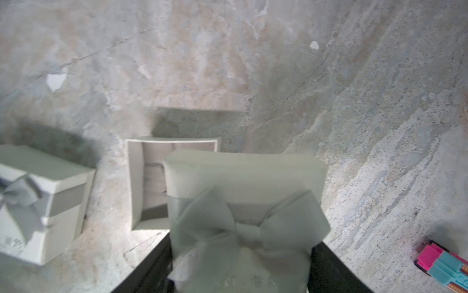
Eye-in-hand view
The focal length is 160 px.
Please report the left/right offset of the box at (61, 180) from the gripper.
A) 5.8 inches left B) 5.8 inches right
A
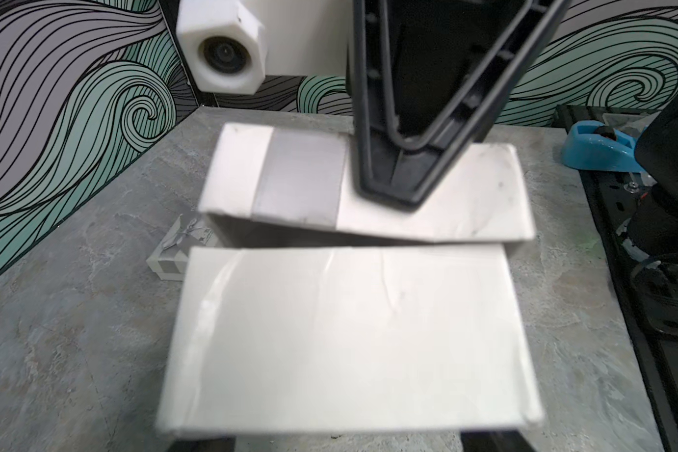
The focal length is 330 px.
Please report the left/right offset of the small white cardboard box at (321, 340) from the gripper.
0.2 inches left
